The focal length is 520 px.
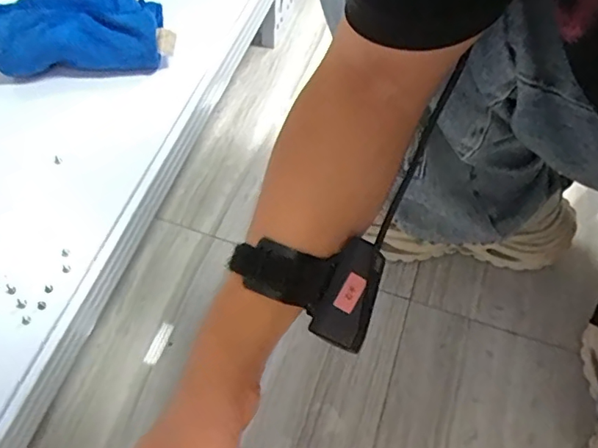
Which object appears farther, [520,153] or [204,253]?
[204,253]

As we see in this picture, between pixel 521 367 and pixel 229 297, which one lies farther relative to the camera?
pixel 521 367

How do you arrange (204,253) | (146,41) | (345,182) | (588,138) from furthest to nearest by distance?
(204,253) > (146,41) > (588,138) > (345,182)

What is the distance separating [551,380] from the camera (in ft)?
1.902

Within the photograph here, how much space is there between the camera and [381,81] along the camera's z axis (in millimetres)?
327

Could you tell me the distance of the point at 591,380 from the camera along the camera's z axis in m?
0.576

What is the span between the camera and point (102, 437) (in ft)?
1.748

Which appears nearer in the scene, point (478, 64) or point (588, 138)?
point (478, 64)

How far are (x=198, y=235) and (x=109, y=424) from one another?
24.4 centimetres

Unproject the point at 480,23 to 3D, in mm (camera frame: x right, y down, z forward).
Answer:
(103, -115, 301)

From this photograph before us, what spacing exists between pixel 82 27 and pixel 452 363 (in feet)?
1.837

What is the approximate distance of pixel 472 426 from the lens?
1.804 ft

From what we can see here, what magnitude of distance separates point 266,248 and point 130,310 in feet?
1.086

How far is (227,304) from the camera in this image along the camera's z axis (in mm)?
341

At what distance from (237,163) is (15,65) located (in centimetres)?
29.8

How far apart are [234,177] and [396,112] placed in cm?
40.7

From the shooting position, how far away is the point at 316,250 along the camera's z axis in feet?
1.119

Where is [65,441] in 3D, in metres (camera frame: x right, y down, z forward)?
(-0.242, 0.225, 0.526)

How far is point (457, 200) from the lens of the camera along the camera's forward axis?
50.4 centimetres

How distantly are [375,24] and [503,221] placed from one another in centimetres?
30.6

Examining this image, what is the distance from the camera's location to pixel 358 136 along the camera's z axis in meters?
0.332

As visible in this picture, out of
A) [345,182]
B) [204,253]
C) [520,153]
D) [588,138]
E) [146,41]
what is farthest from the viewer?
[204,253]

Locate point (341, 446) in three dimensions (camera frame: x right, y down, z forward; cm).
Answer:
(4.3, 22.7, 53.4)
